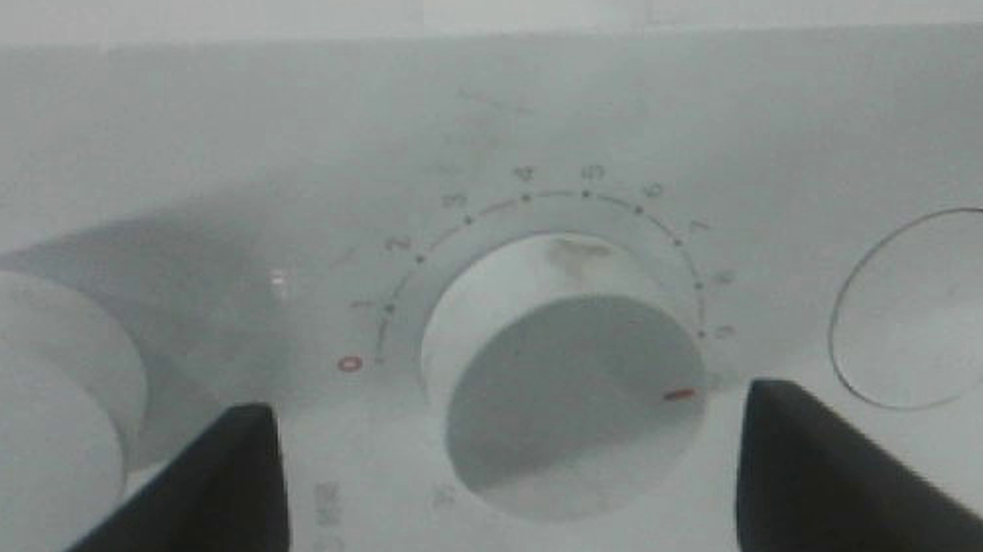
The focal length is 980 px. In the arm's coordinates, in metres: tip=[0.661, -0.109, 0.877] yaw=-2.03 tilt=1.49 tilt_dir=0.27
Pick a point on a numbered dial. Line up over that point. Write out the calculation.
Numbered dial: pixel (556, 373)
Where the gripper would land: (488, 464)
Gap right in the picture: about 0.002 m
Gap up in the picture: about 0.011 m
Picture right, in the arm's axes = (cos(yaw), sin(yaw)) = (cos(-2.03), sin(-2.03)) = (-0.443, -0.896)
Picture up, in the arm's axes = (-sin(yaw), cos(yaw)) = (0.896, -0.443)
Move = gap right * picture right + gap up * picture up = 0.002 * (-0.443, -0.896) + 0.011 * (0.896, -0.443) = (0.009, -0.007) m
Goal = tip + move = (0.661, -0.109) + (0.009, -0.007) = (0.670, -0.116) m
Distance to move = sqrt(0.009^2 + (-0.007)^2) = 0.011 m
Lined up before moving (within 0.02 m)? 0.011 < 0.02, so yes
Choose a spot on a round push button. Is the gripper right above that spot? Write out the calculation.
Round push button: pixel (934, 308)
Where the gripper would land: (488, 464)
Gap right in the picture: about -0.010 m (measured parallel to the ground, though from here the point appears right of the landing spot)
Gap up in the picture: about 0.027 m
Picture right, in the arm's axes = (cos(yaw), sin(yaw)) = (cos(-2.03), sin(-2.03)) = (-0.443, -0.896)
Picture up, in the arm's axes = (-sin(yaw), cos(yaw)) = (0.896, -0.443)
Move = gap right * picture right + gap up * picture up = -0.010 * (-0.443, -0.896) + 0.027 * (0.896, -0.443) = (0.029, -0.003) m
Goal = tip + move = (0.661, -0.109) + (0.029, -0.003) = (0.690, -0.112) m
Distance to move = sqrt(0.029^2 + (-0.003)^2) = 0.029 m
Lined up (within 0.02 m)? 0.029 >= 0.02, so no
